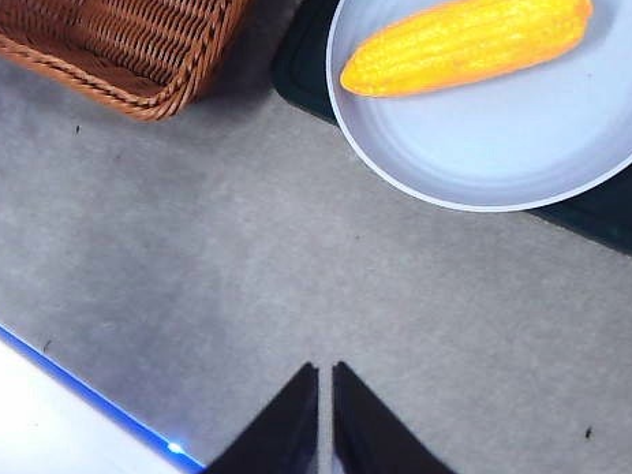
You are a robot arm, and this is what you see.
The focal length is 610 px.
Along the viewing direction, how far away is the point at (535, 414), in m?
roughly 0.326m

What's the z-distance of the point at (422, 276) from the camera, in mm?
roughly 358mm

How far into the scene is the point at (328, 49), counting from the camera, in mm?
roughly 371mm

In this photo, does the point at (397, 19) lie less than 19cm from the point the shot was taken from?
nope

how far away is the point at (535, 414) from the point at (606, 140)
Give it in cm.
roughly 15.1cm

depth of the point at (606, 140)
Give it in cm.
roughly 32.7cm

